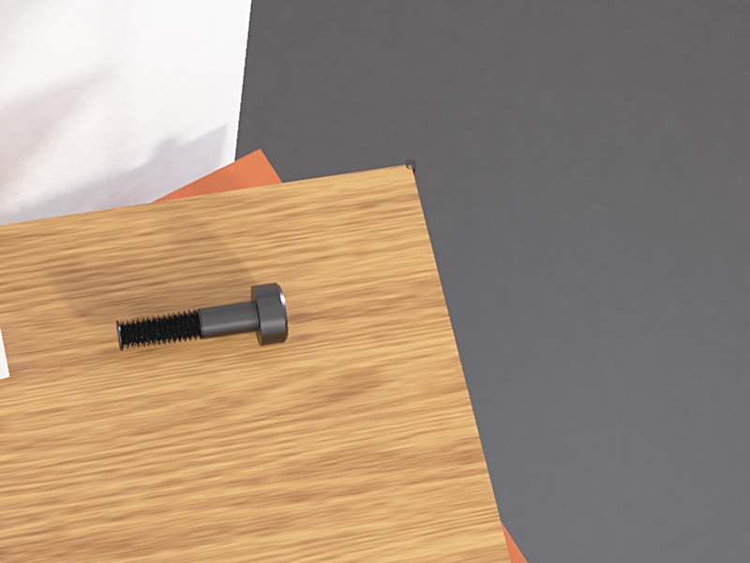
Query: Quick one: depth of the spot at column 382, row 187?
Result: Around 1.195 metres.
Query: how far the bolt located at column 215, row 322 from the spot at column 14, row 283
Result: Straight line: 0.132 metres.
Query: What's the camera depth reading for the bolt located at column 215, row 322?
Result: Its depth is about 1.115 metres.
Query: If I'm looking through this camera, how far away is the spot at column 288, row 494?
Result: Around 1.106 metres.
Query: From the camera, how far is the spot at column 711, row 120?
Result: I'd estimate 2.728 metres.
